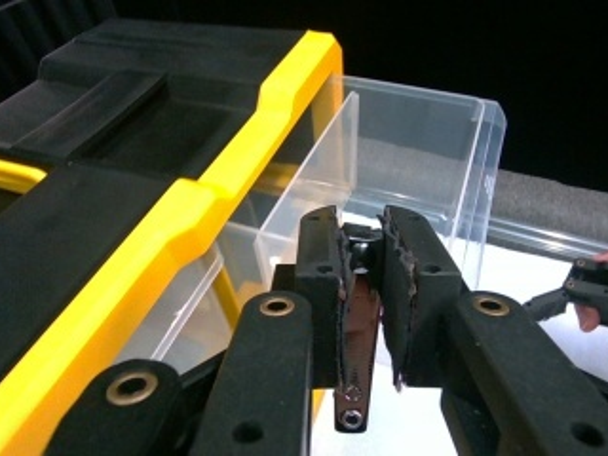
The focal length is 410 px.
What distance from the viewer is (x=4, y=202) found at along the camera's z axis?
17.1 centimetres

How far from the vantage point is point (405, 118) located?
222 millimetres

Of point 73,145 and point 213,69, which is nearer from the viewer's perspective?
point 73,145

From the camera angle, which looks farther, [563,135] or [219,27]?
[563,135]

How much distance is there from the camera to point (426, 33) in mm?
1088

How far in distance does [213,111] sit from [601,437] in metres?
0.181

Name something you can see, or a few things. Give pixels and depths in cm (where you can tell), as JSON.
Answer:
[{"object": "black lid", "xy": [109, 105], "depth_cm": 18.6}, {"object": "open clear drawer", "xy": [413, 151]}]

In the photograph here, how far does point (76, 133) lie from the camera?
171mm

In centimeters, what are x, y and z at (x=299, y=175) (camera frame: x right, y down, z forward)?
(-0.2, -2.3, 18.0)

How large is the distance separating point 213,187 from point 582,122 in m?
1.263

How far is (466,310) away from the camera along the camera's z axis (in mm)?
70

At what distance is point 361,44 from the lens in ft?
3.889

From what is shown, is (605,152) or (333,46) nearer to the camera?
(333,46)

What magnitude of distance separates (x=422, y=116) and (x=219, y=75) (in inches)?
4.19

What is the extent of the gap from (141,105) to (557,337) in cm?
44.0

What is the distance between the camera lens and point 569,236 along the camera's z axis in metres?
1.199

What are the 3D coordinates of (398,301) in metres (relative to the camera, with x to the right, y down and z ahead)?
(0.020, 0.015, 0.086)

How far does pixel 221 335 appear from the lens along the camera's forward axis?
197 millimetres
